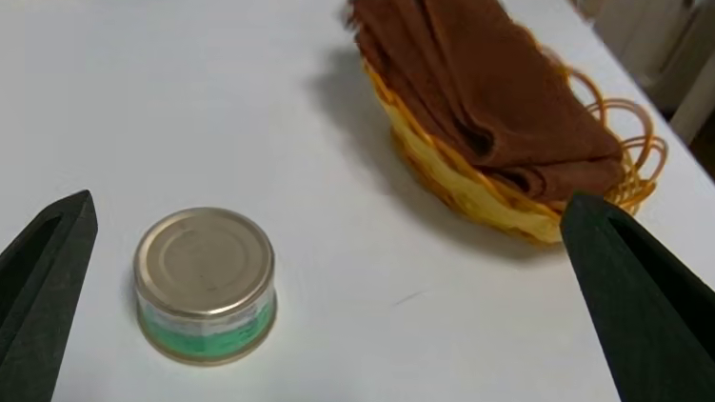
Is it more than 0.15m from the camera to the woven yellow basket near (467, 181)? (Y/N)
Y
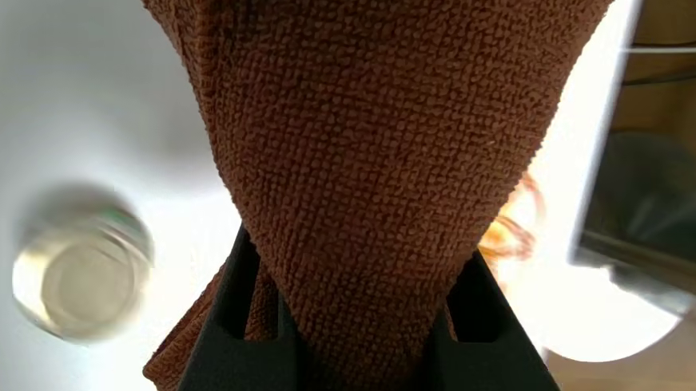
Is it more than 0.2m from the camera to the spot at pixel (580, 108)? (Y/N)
Y
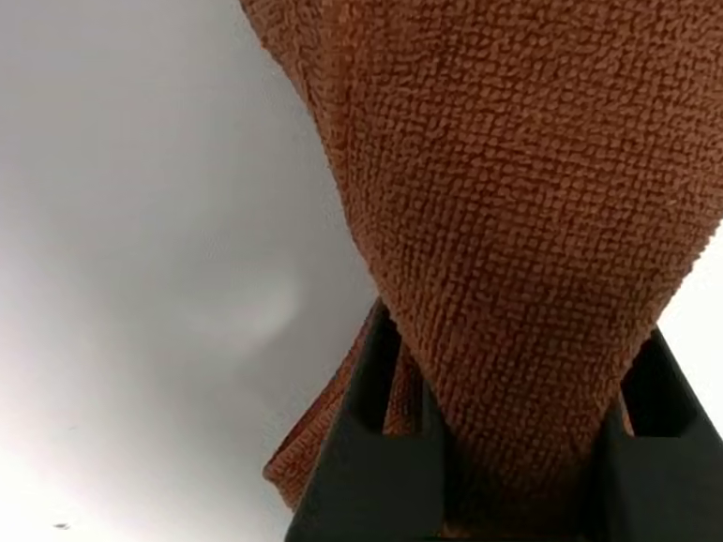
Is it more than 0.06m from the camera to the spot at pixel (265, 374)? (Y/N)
Y
